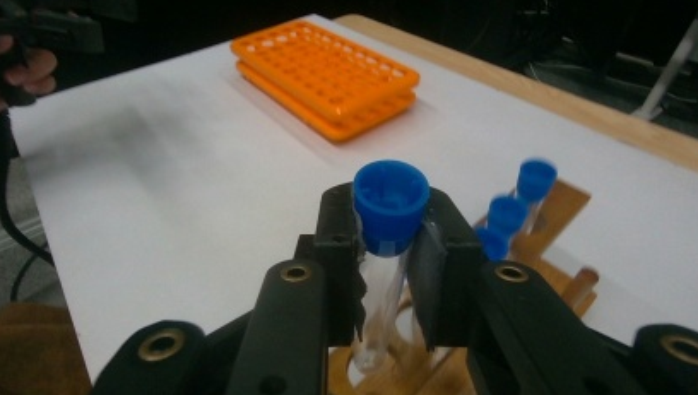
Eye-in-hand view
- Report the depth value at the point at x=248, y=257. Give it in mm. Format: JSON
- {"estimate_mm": 300}
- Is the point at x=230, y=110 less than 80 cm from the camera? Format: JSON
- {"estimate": true}
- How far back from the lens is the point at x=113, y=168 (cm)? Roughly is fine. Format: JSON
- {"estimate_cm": 39}
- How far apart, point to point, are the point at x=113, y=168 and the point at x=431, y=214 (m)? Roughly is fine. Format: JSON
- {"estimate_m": 0.40}
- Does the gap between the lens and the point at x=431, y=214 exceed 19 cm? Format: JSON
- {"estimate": false}
